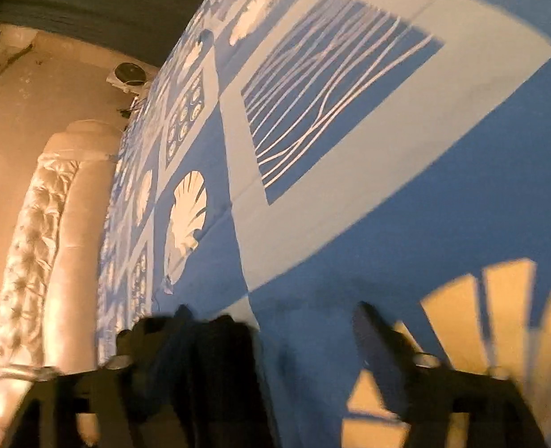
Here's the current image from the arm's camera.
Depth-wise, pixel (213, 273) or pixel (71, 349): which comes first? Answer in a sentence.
When pixel (213, 273) and pixel (71, 349) are compared by distance to the camera, the closer is pixel (213, 273).
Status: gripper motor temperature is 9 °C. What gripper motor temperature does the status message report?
The reported gripper motor temperature is 9 °C.
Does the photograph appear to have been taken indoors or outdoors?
Indoors
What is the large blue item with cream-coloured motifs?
A patterned fabric
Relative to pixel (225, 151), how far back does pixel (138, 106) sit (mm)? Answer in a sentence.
How much farther pixel (138, 106) is than pixel (225, 151) from the camera: 1453 millimetres.
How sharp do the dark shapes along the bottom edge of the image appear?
Blurry and out of focus
